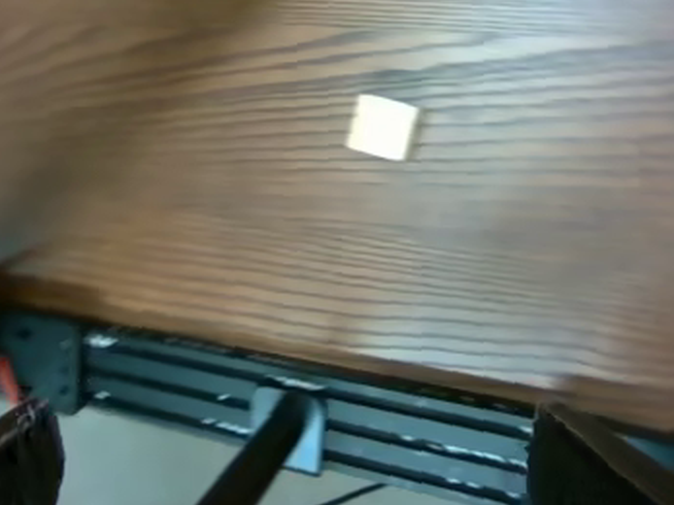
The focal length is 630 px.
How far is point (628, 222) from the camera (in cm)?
33.2
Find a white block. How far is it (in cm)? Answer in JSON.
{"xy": [385, 119], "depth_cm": 33.9}
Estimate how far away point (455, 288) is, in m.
0.37
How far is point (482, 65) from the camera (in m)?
0.35
